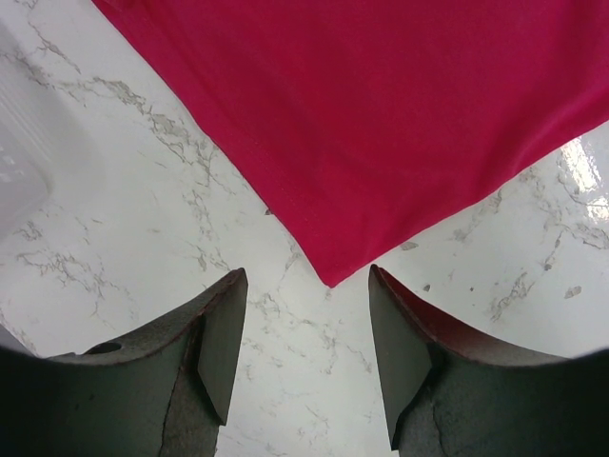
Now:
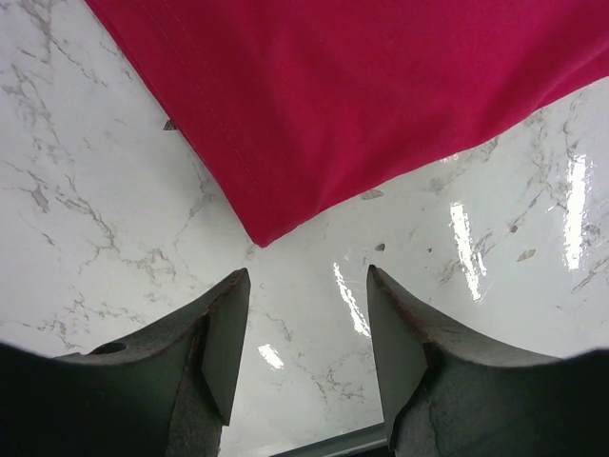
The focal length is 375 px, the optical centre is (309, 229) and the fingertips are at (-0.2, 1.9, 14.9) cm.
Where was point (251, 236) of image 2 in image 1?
[321, 278]
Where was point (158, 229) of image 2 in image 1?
[267, 279]
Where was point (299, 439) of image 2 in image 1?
out of view
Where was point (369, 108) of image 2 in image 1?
[389, 187]
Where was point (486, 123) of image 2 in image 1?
[480, 186]
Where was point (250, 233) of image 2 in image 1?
[320, 276]
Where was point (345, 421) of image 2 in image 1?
out of view
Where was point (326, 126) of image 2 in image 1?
[363, 202]
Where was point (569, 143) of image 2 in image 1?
[570, 190]
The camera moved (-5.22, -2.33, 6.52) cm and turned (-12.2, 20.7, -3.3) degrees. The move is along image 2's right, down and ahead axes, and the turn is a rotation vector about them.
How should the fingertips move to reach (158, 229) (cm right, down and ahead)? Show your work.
In image 1: (267, 279)
Lens distortion: small
With the camera's turn undone = (267, 279) rotated by (12.2, -20.7, 3.3) degrees = (117, 192)
Shift in x = 117 - 158 = -41 px
Pixels from centre = 117 - 309 = -192 px
Depth = (focal length * move right - pixels from centre * move ahead) / shift = (375 * (-5.22) - (-192) * 6.52) / (-41) = (-1957.5 - (-1251.84)) / (-41) = -705.66 / (-41) = 17.2 cm
Right of the camera = (x - centre x) * depth / focal length = (158 - 309) * 17.2 / 375 = -6.9 cm
Down from the camera = (y - centre y) * depth / focal length = (229 - 229) * 17.2 / 375 = 0.0 cm
From the fingertips = (right, down, depth) - fingertips = (-6.9, 0.0, 17.2) - (-0.2, 1.9, 14.9) = (-6.7, -1.9, 2.3) cm
Between the fingers? no
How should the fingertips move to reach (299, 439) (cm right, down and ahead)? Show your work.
In image 1: out of view, so can't triangulate
Depth by eye ~ 30.8 cm
Right of the camera ~ -0.9 cm
Down from the camera ~ 17.4 cm
From the fingertips = (right, down, depth) - fingertips = (-0.9, 17.4, 30.8) - (-0.2, 1.9, 14.9) = (-0.7, 15.5, 15.9) cm
Between the fingers? no
